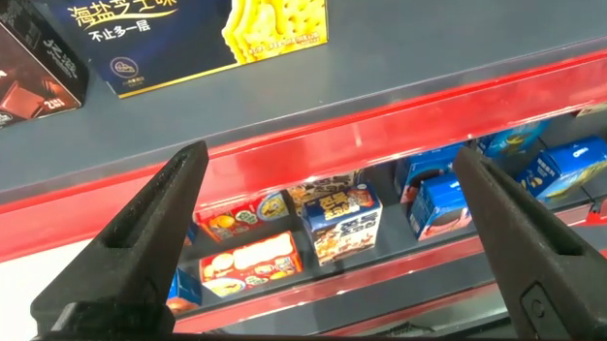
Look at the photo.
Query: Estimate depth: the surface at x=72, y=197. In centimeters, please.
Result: 19.2 centimeters
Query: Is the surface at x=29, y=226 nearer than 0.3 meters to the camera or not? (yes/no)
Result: yes
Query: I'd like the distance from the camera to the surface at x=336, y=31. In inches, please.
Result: 9.3 inches
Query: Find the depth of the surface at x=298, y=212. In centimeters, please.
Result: 58.5 centimeters
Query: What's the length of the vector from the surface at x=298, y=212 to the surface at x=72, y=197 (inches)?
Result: 16.5 inches
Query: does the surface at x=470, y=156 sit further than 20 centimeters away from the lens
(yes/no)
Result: no
